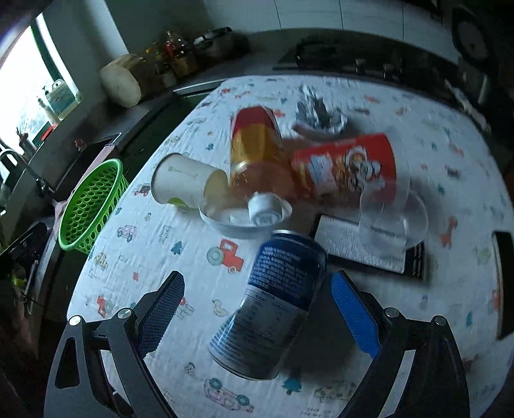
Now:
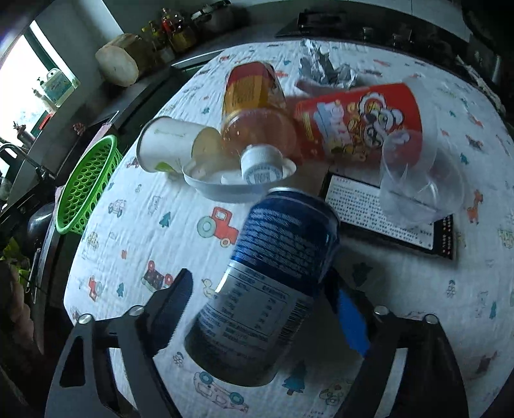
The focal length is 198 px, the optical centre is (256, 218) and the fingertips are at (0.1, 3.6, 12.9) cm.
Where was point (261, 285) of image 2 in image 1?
[272, 303]
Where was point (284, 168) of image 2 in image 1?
[282, 210]
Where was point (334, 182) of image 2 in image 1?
[323, 221]
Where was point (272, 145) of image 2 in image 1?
[274, 192]
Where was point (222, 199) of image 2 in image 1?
[232, 235]
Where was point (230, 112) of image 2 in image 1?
[239, 161]
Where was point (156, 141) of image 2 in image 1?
[170, 178]
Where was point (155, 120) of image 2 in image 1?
[167, 156]
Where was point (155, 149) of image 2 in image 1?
[169, 185]
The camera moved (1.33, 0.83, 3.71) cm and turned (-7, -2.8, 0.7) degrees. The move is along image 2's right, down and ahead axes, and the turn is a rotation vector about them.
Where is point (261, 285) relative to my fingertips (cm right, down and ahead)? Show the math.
Same point in image 1: (272, 303)
Lens distortion: small
With the camera's turn undone = (272, 303) rotated by (7, 2.8, -0.7) degrees = (282, 276)
Shift in x = 282 − 261 = 21 px
Pixels from centre = 282 − 256 = 26 px
Depth = (focal length × move right − pixels from centre × move ahead) ÷ shift = (198 × 1.33 − 26 × 3.71) ÷ 21 = (263.34 − 96.46) ÷ 21 = 166.88 ÷ 21 = 7.9 cm
Right of the camera = (x − centre x) × depth ÷ focal length = (261 − 256) × 7.9 ÷ 198 = 0.2 cm
Down from the camera = (y − centre y) × depth ÷ focal length = (285 − 218) × 7.9 ÷ 198 = 2.7 cm
Offset = (right, down, depth) − fingertips = (0.2, 2.7, 7.9) − (0.1, 3.6, 12.9) = (0.1, -0.9, -5.0) cm
Between the fingers? no
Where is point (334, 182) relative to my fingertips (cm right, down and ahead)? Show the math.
Same point in image 1: (323, 221)
Lens distortion: too large to triangulate
Estimated depth ≈ 14.8 cm
Right of the camera ≈ 6.3 cm
Down from the camera ≈ -3.0 cm
Offset = (right, down, depth) − fingertips = (6.3, -3.0, 14.8) − (0.1, 3.6, 12.9) = (6.2, -6.6, 1.9) cm
Between the fingers? no
